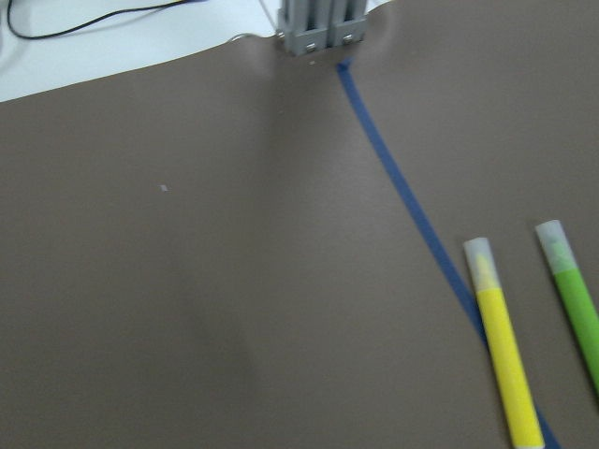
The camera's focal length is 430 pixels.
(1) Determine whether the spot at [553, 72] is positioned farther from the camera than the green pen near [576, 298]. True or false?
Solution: True.
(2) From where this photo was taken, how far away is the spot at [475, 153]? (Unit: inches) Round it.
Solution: 13
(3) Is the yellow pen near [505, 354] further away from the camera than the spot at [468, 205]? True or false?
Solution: False.
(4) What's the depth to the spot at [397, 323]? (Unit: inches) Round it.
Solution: 11
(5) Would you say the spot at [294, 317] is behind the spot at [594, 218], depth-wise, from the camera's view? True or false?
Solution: False.
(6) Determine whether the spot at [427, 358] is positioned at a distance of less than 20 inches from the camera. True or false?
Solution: True.
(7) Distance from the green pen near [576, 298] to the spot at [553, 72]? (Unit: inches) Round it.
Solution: 8
